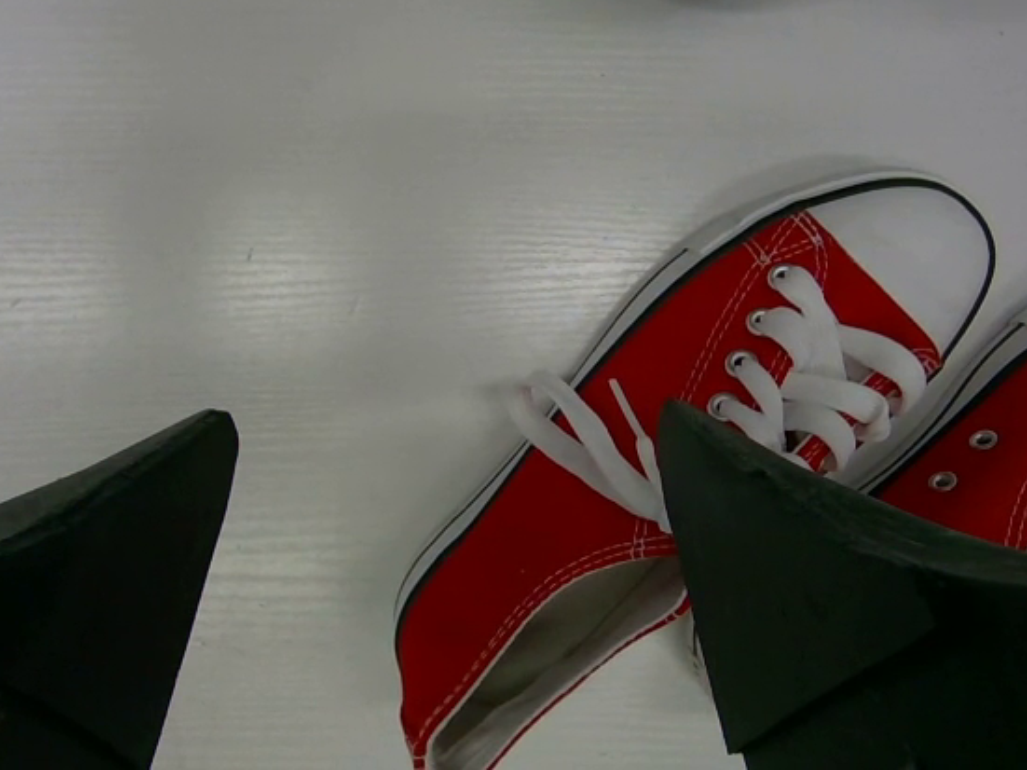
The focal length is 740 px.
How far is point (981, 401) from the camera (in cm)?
25.2
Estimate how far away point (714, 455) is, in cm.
11.5
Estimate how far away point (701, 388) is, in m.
0.229
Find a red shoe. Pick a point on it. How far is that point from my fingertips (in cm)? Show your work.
Where the fingertips would meet: at (443, 423), depth ≈ 14.9 cm
Red shoe: at (550, 573), depth ≈ 21.7 cm
Ahead = object depth − fingertip depth = 21.7 − 14.9 = 6.8 cm
Right of the fingertips ≈ 2.9 cm
Down from the fingertips ≈ 5.3 cm
Total distance = √(ahead² + right² + down²) = √(6.8² + 2.9² + 5.3²) = 9.1 cm
